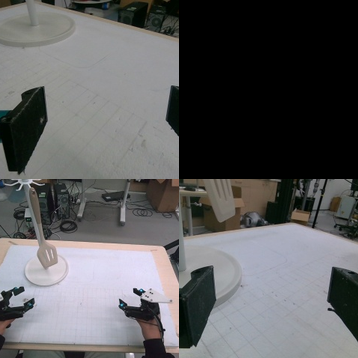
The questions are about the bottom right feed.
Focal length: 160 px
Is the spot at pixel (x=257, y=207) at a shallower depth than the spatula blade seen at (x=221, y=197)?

no

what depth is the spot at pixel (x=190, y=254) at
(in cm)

31.9

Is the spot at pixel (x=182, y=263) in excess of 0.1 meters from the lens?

yes

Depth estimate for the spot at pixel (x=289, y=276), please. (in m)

0.320

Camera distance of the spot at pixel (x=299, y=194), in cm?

358.6

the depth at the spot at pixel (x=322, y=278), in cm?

33.5

